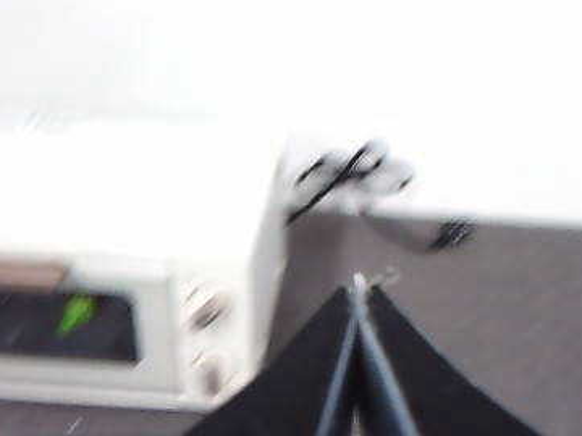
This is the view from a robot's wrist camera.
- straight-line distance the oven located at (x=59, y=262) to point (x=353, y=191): 461 millimetres.
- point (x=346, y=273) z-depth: 893 millimetres.
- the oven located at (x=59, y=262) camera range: 613 millimetres.
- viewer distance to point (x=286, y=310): 840 millimetres.
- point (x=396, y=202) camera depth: 986 millimetres.
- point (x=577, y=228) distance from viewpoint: 971 millimetres.
